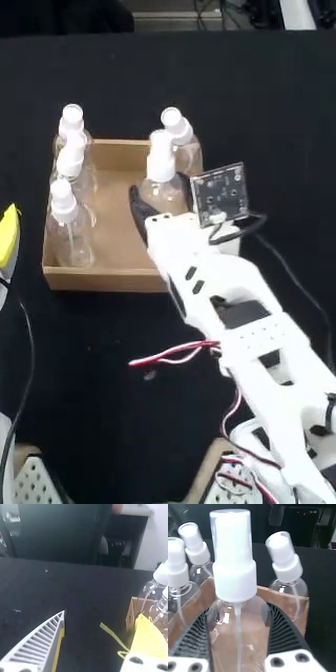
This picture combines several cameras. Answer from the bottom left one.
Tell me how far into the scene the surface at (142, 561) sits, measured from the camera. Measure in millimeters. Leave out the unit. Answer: 1699
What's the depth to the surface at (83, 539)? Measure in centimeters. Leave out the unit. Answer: 70.0
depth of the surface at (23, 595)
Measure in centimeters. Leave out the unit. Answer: 33.7
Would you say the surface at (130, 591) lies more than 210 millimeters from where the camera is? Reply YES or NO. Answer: YES
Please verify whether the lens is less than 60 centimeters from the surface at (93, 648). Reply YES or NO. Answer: YES
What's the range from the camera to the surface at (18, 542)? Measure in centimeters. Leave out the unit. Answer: 73.4
